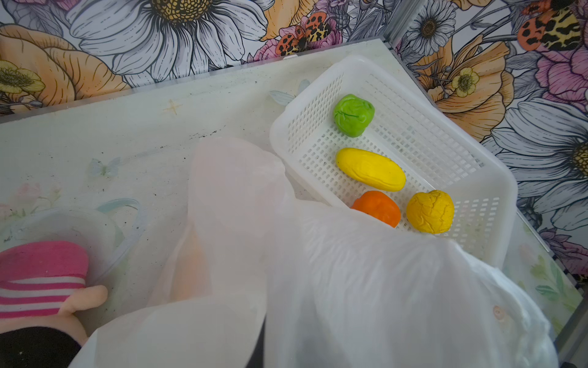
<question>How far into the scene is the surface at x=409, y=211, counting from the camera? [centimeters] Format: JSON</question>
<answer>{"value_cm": 37.4}</answer>
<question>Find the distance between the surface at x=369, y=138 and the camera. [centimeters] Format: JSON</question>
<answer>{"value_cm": 44.4}</answer>
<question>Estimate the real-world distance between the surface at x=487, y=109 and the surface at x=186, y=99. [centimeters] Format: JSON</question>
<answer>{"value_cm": 69.4}</answer>
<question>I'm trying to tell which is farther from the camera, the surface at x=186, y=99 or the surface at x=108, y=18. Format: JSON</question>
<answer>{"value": "surface at x=186, y=99"}</answer>
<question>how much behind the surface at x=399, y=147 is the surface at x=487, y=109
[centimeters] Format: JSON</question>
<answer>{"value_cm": 7.4}</answer>
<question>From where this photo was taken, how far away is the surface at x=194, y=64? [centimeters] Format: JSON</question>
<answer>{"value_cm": 43.3}</answer>
